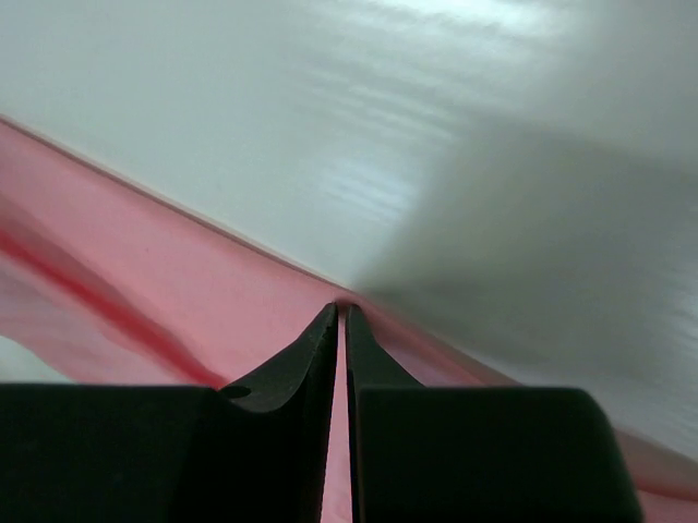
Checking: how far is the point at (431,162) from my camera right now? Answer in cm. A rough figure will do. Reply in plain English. In camera coordinates, the point at (431,162) has a depth of 11 centimetres.
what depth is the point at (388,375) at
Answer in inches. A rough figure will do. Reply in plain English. The range from the camera to the point at (388,375) is 3 inches.
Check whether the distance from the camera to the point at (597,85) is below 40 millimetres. no
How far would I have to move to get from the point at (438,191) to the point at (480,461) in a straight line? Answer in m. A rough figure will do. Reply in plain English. Measured in 3D, the distance from the point at (438,191) to the point at (480,461) is 0.09 metres.
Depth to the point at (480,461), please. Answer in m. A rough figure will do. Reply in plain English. From the viewpoint of this photo, the point at (480,461) is 0.03 metres away.
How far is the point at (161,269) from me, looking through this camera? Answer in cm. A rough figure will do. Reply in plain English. The point at (161,269) is at a depth of 19 centimetres.
